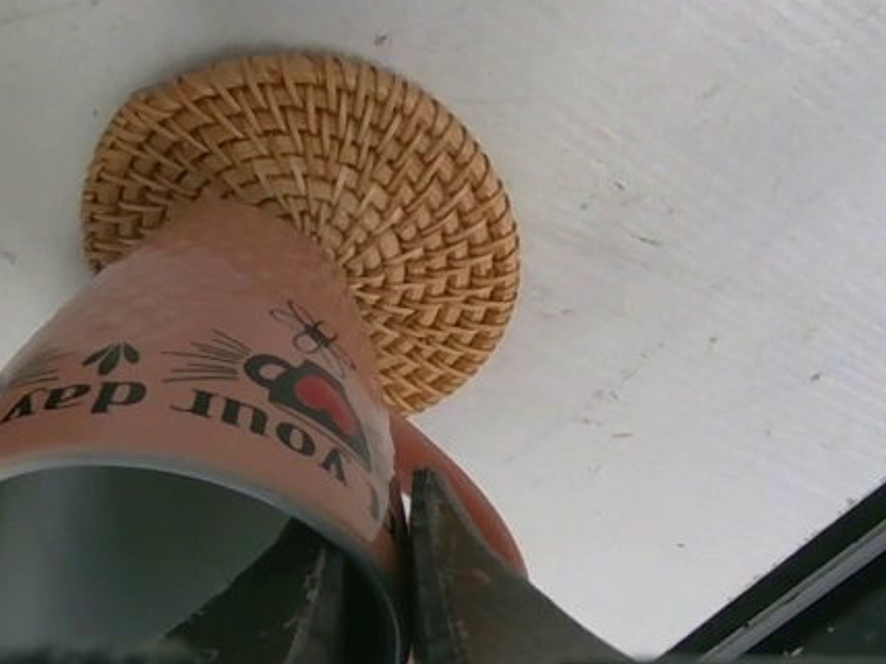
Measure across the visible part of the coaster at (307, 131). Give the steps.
True span ~ 9.6 cm
Edge pixels: (118, 112), (514, 297)
Span in pixels = sqrt((514 - 118)**2 + (297 - 112)**2) = 437 px
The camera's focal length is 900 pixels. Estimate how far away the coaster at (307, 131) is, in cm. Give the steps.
Distance = focal length * true span / span in pixels = 900 * 9.6 / 437 = 19.8 cm
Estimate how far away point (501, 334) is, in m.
0.221
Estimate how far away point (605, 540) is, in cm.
26.2
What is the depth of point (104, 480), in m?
0.156
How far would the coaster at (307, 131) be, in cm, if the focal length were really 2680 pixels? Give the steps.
Distance = focal length * true span / span in pixels = 2680 * 9.6 / 437 = 58.9 cm
